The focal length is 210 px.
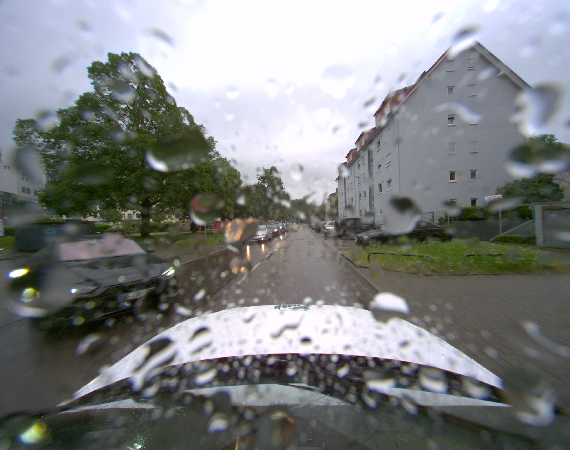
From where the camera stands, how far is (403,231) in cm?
1022

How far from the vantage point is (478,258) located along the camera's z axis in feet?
19.9

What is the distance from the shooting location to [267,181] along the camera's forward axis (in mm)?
36814

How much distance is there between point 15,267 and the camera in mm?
7694

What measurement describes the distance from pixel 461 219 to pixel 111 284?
18.9 m

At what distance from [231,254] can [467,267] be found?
15.1 metres

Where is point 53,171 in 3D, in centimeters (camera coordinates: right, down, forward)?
(-1702, -371, 1540)

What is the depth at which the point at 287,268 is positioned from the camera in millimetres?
7020

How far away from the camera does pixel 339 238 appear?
1638cm

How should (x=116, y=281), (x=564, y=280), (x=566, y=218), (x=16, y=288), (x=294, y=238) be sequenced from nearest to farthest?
(x=116, y=281)
(x=564, y=280)
(x=16, y=288)
(x=566, y=218)
(x=294, y=238)

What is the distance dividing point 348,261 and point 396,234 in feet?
13.1

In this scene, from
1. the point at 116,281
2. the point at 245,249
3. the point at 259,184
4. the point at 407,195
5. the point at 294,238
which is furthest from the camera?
the point at 259,184

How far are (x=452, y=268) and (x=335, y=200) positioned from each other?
192 ft

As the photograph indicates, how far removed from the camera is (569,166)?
3166 cm

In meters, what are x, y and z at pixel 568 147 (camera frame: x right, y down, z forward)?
(42.30, -11.45, 32.26)

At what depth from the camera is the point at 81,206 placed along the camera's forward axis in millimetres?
14817

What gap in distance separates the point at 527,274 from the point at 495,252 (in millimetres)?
953

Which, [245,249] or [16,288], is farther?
[245,249]

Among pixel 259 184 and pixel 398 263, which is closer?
pixel 398 263

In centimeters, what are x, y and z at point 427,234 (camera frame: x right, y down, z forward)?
(654, 51, 1008)

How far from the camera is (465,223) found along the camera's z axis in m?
15.0

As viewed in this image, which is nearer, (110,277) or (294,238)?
(110,277)

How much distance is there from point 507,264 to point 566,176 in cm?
3341
